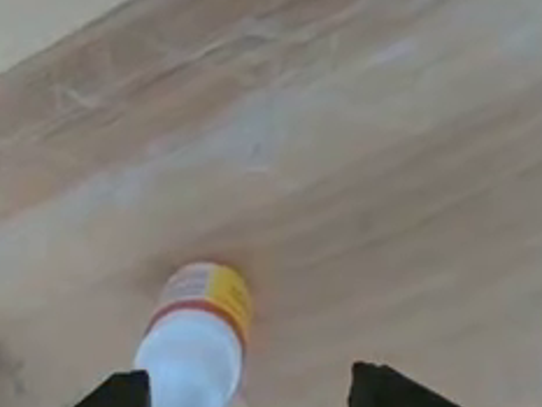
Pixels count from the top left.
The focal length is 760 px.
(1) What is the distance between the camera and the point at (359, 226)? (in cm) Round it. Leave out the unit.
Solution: 15
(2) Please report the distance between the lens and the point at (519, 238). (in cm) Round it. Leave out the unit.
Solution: 15
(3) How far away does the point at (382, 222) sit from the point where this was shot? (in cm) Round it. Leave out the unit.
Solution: 15
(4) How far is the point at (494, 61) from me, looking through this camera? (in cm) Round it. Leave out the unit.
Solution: 14
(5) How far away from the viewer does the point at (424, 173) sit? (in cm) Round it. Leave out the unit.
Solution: 15
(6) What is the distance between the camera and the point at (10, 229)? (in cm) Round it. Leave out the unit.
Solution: 15
